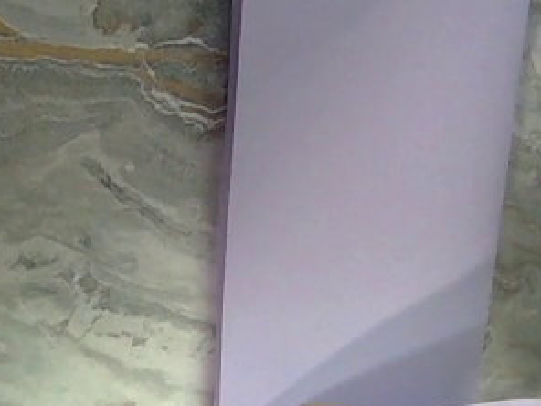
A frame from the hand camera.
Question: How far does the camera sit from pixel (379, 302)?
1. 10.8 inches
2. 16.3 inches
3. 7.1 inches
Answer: 3

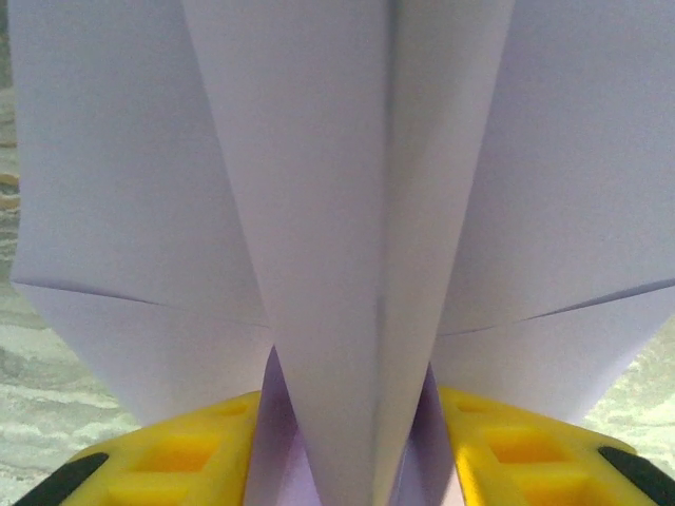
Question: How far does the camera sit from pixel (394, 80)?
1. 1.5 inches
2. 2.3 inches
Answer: 2

